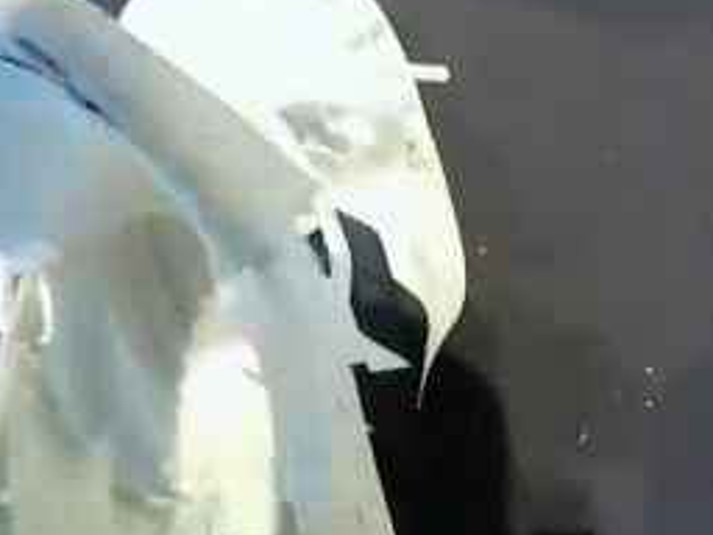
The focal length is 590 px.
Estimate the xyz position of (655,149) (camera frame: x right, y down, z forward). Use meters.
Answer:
(0.108, -0.048, 0.194)

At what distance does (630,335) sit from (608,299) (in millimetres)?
14

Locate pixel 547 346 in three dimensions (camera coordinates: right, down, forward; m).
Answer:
(0.062, 0.025, 0.182)

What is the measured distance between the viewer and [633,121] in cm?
19.7

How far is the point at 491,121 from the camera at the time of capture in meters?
0.199

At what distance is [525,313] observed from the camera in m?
0.185

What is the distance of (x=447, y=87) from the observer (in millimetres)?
203

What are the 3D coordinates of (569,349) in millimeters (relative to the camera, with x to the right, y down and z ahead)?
(69, 26, 181)

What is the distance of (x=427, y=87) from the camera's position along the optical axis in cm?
20.3

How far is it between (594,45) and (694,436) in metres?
0.150

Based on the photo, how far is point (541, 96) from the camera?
20.0cm

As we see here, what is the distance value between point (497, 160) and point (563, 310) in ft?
0.184

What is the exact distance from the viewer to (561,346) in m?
0.182

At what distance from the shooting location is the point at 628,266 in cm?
18.6

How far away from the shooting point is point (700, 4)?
207mm
